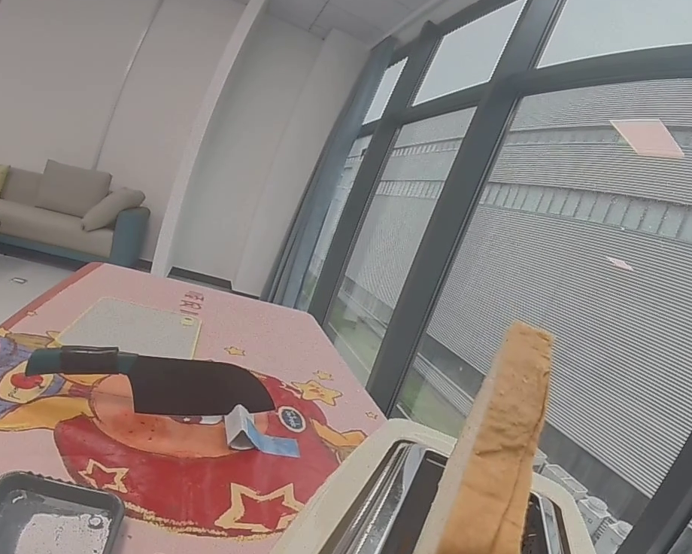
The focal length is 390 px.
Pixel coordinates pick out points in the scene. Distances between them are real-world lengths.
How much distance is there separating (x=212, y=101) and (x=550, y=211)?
300.1 cm

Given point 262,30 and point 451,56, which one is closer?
point 451,56

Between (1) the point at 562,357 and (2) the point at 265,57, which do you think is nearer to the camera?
(1) the point at 562,357

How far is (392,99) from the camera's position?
3.224 m

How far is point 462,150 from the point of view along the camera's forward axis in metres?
1.849

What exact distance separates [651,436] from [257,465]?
92.5 cm

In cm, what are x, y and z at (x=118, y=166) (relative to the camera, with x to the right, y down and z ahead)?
(-213.7, -108.8, 359.1)

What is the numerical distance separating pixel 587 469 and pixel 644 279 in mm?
574

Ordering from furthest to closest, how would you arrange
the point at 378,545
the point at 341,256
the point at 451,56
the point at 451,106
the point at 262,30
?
the point at 262,30 > the point at 341,256 > the point at 451,56 > the point at 451,106 > the point at 378,545

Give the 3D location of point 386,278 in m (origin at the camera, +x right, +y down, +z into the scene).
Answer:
(0.243, 0.004, 2.433)

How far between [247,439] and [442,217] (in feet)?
5.336

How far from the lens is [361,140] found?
3.693m

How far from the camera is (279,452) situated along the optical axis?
1.389 feet

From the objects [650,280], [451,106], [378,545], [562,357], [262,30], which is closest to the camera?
[378,545]

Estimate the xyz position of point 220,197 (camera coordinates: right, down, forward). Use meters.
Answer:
(-1.223, -0.790, 3.924)

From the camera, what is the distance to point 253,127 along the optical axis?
387.7 cm

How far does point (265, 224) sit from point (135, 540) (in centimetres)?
384.3

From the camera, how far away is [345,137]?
3.710 meters

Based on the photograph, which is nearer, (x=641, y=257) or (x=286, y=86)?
(x=641, y=257)

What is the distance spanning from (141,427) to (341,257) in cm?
286.3

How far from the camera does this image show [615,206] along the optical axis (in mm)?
1084

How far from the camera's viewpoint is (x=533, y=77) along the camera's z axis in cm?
164.3

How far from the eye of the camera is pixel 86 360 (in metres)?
0.392
